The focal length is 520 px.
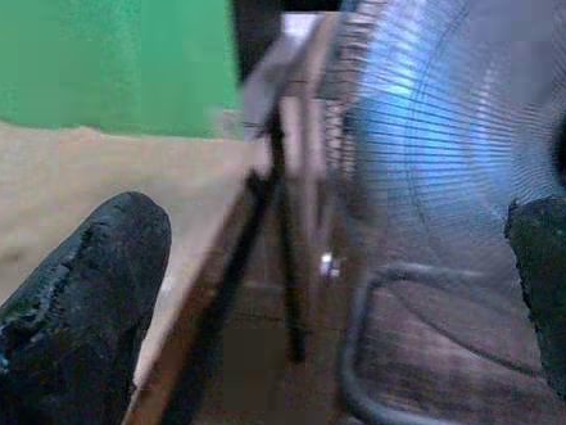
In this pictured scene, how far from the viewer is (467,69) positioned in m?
0.341

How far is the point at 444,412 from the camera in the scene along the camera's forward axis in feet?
1.514

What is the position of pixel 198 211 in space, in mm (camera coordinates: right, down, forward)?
(-61, -1, 377)

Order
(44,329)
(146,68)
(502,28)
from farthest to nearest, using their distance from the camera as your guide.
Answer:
(146,68), (502,28), (44,329)

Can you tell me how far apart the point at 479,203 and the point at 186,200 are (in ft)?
0.692

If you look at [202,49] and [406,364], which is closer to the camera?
[202,49]

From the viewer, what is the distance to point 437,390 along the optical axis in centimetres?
47.9

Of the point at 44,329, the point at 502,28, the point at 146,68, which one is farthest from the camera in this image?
the point at 146,68

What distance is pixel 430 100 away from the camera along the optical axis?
35.5 centimetres

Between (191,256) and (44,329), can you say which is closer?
(44,329)

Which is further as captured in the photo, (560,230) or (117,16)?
(117,16)

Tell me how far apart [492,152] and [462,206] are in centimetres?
4.3

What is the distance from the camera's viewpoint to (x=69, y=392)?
0.225ft

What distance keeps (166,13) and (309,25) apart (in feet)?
1.478

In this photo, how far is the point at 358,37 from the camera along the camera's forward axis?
1.186 feet

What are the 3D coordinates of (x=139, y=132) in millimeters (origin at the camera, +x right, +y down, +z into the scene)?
(-129, -72, 468)

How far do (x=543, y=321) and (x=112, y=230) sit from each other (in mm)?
73

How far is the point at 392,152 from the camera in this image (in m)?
0.377

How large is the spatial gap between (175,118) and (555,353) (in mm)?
399

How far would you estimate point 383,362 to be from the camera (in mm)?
511

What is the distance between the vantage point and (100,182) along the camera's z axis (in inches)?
16.45

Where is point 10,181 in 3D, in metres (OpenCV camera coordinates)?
(-0.222, -0.026, 0.433)

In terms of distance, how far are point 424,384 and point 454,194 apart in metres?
0.210
